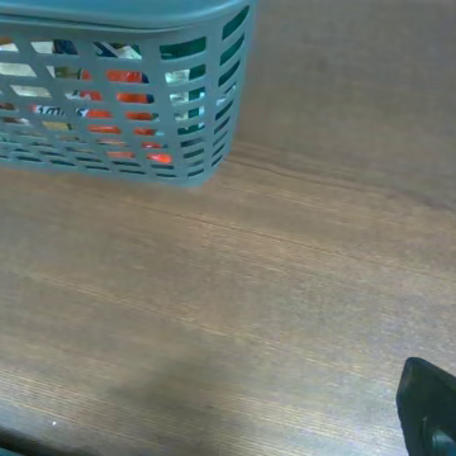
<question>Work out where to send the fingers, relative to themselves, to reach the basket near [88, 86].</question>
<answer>Left by 69 mm, up by 44 mm and forward by 198 mm</answer>
